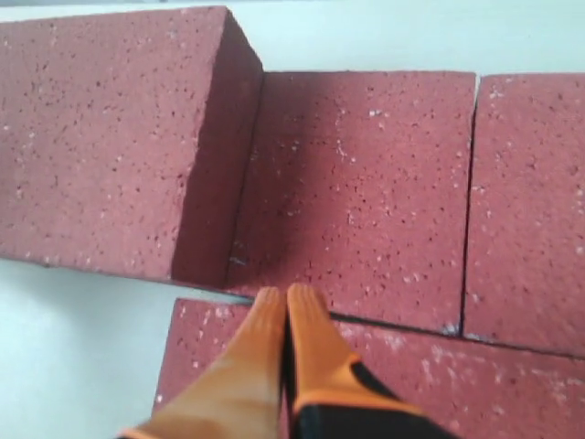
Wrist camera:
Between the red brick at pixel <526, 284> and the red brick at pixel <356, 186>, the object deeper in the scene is the red brick at pixel <356, 186>.
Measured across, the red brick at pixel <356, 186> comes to 104 mm.
